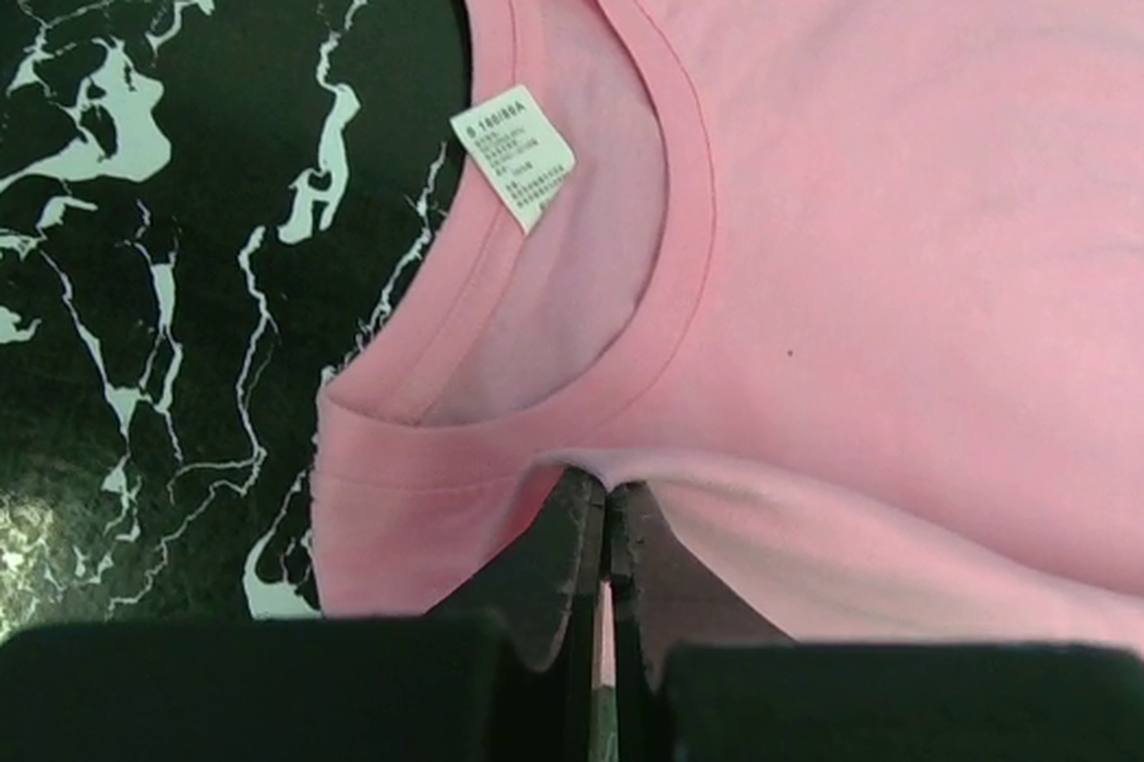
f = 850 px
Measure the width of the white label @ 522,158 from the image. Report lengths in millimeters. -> 36mm
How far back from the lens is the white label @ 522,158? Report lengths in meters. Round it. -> 0.27m
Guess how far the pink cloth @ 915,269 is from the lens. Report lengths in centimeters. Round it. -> 33cm
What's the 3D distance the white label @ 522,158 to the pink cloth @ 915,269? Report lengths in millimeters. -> 163mm
